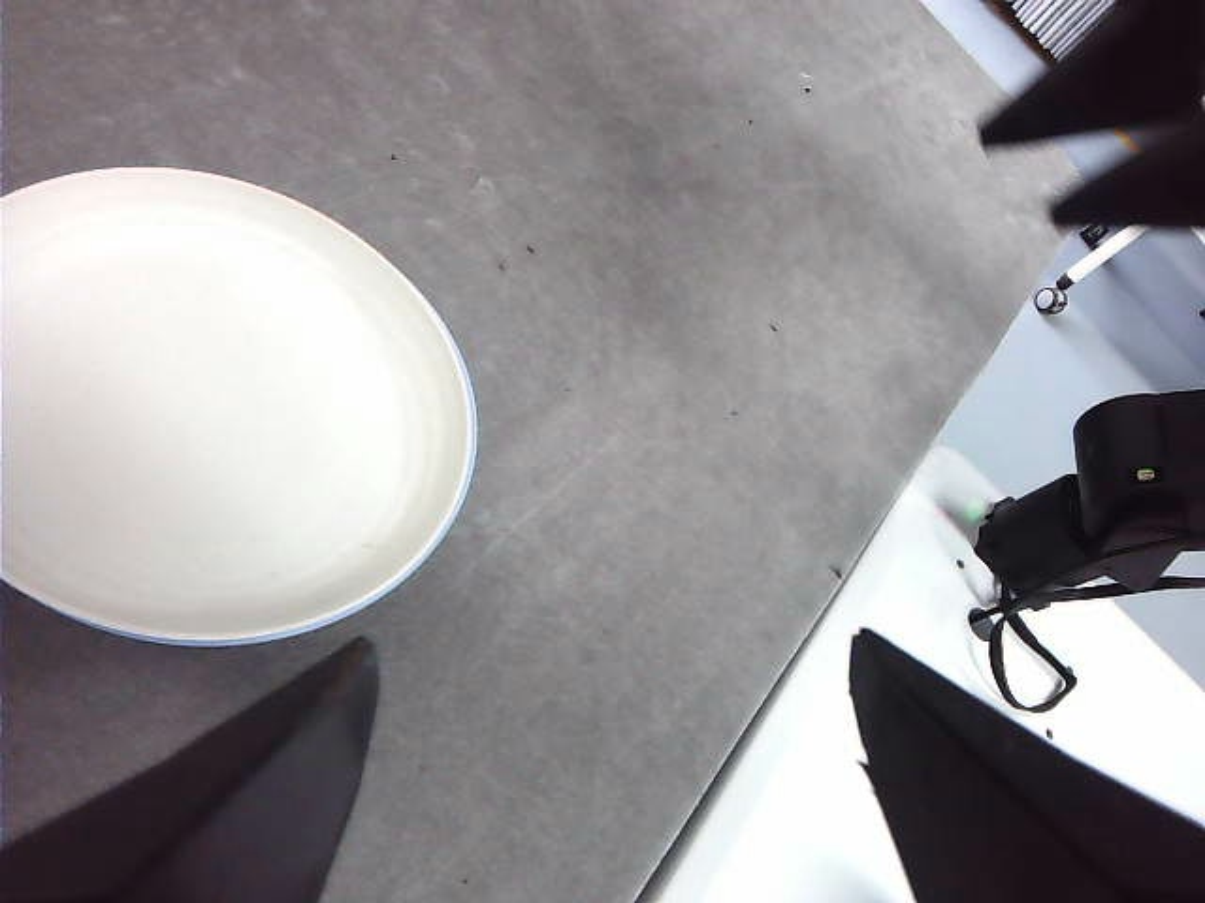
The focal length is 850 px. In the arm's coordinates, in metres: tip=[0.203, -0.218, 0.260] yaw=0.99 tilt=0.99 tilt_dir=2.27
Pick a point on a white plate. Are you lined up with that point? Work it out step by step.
White plate: at (240, 424)
Going straight down, the gripper lands at: (357, 869)
Offset right in the image: about -0.075 m
Offset up in the image: about 0.153 m
Image right, in the arm's axes = (cos(yaw), sin(yaw)) = (cos(0.99), sin(0.99)) = (0.549, 0.836)
Image up, in the arm's axes = (-sin(yaw), cos(yaw)) = (-0.836, 0.549)
Move = offset right * image right + offset up * image up = -0.075 * (0.549, 0.836) + 0.153 * (-0.836, 0.549) = (-0.169, 0.021) m
New position = tip + move = (0.203, -0.218) + (-0.169, 0.021) = (0.034, -0.197) m
Length of the move = sqrt((-0.169)^2 + 0.021^2) = 0.170 m
Lined up (within 0.02 m)? 0.170 >= 0.02, so no
